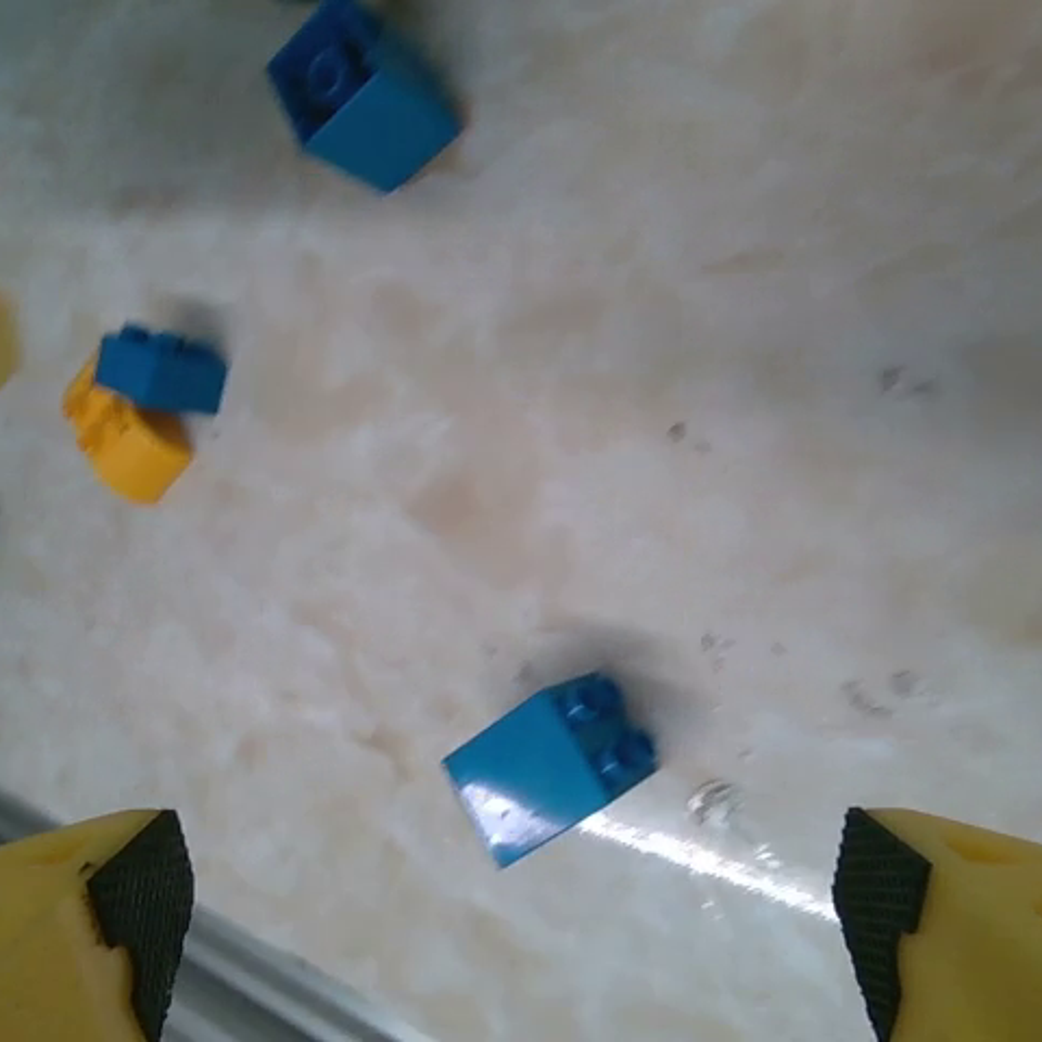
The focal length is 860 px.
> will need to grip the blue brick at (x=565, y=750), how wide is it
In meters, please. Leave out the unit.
0.031
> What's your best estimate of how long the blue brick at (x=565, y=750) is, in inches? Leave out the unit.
1.9
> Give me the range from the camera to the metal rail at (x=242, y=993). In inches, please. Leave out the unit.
12.2
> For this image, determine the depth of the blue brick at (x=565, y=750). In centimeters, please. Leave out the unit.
20.7
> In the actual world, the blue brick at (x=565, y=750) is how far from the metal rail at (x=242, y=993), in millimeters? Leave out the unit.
191
